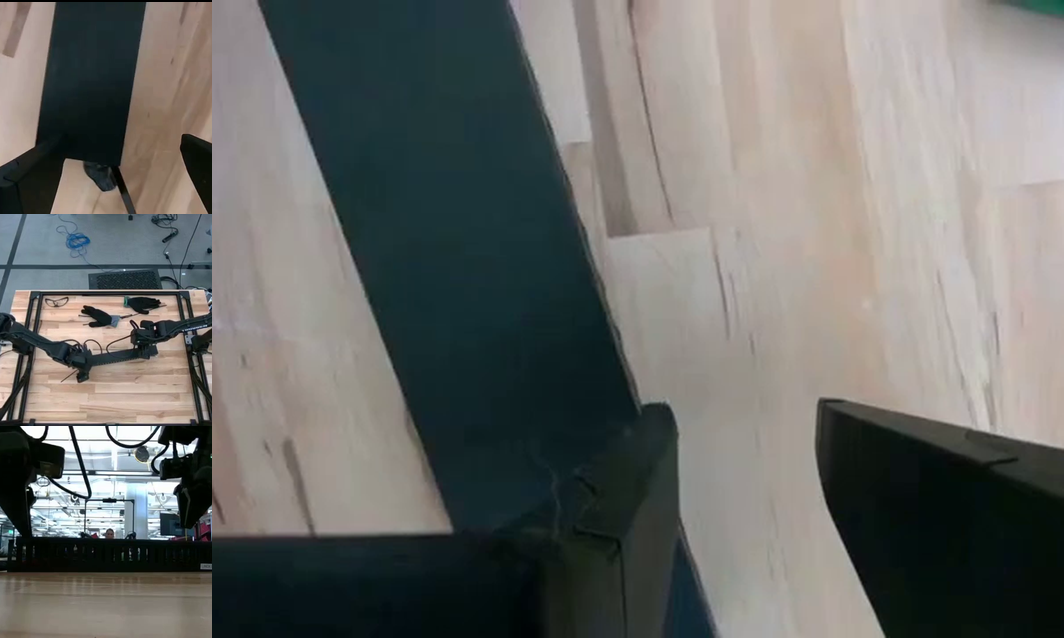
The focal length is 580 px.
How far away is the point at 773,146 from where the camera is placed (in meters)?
0.189

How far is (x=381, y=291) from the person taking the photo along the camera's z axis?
18.5cm

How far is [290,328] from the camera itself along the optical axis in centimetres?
18.5

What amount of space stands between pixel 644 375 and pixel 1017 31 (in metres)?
0.179

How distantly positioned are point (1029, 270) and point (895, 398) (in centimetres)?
6.8

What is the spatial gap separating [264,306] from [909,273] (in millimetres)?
207

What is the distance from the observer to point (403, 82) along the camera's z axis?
18.0 centimetres

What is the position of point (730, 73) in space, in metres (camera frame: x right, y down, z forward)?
(0.031, -0.081, 0.187)

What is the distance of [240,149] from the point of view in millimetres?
182

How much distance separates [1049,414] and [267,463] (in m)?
0.265

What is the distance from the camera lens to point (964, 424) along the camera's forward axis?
19.6cm

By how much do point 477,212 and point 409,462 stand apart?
81mm

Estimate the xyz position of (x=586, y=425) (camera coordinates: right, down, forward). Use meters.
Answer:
(-0.016, 0.035, 0.187)

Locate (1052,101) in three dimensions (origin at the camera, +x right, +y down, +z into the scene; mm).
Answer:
(149, -79, 192)

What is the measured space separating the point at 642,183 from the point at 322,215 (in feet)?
0.320

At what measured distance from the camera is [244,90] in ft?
0.594

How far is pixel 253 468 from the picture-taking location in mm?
186

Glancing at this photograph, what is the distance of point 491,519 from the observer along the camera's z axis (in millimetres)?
189
